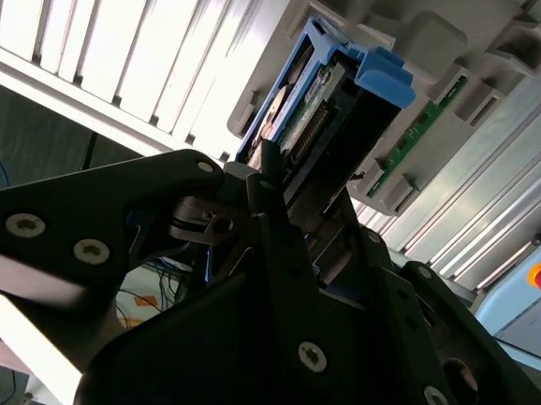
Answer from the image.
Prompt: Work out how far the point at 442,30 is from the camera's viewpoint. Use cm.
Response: The depth is 19.0 centimetres.

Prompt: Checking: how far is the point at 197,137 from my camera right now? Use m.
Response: It's roughly 0.380 metres from the lens.

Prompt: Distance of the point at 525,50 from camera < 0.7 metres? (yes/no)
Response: Yes.

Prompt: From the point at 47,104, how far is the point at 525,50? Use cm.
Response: About 43.7 centimetres apart.

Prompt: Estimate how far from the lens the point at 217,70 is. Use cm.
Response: 34.6 centimetres, roughly.

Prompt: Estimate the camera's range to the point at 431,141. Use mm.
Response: 364 millimetres, roughly.

